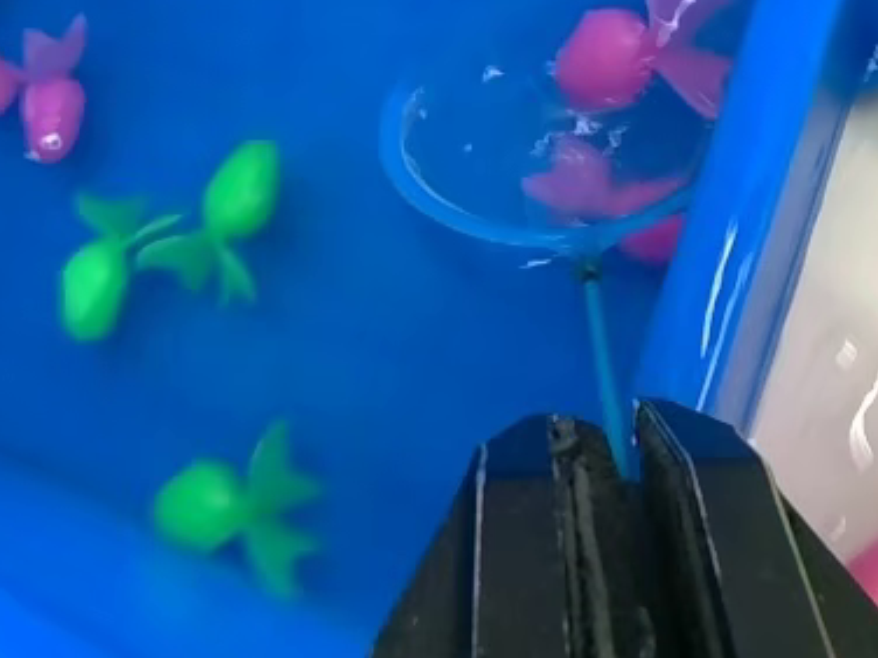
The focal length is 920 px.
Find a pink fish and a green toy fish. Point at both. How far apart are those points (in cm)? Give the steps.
Pink fish: at (608, 61), depth ≈ 17.9 cm
Green toy fish: at (215, 505), depth ≈ 19.3 cm
Difference across the image ≈ 12.1 cm
Depth difference = 19.3 - 17.9 = 1.4 cm
Total distance = sqrt(difference across the image^2 + depth difference^2) = sqrt(12.1^2 + 1.4^2) = 12.2 cm
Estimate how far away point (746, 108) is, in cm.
12.2
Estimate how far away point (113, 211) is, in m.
0.23
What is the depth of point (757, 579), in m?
0.06
